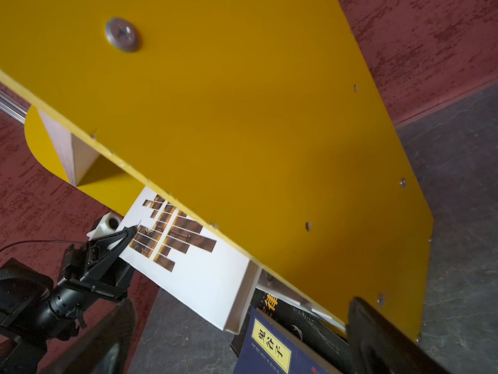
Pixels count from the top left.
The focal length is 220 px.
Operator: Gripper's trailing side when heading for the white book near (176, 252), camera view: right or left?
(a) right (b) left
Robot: (a) right
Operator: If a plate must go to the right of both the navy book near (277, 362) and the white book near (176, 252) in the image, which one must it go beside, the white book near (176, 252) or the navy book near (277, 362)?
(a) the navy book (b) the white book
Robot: (a) the navy book
